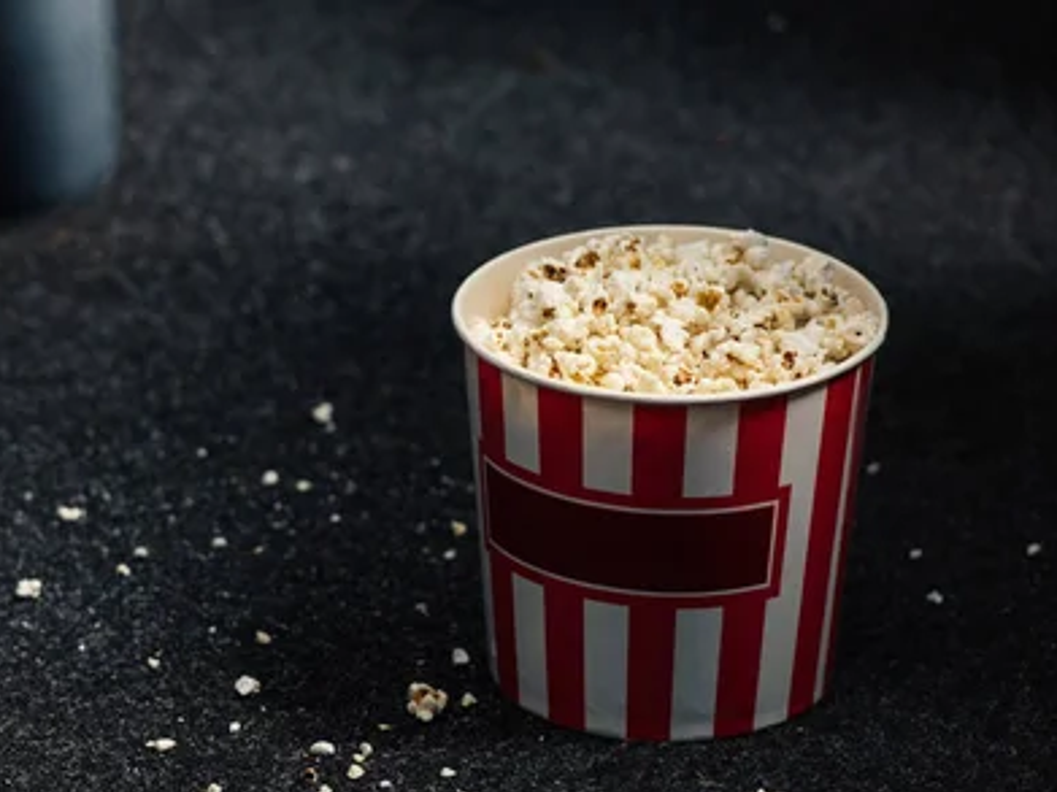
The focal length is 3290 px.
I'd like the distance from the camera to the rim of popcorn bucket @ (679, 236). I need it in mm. 1400
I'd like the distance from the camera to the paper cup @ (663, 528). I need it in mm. 1289
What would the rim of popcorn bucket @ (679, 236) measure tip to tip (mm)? 181
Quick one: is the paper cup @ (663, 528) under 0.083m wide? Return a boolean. False
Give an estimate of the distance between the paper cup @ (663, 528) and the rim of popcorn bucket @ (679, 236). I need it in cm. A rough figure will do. 17
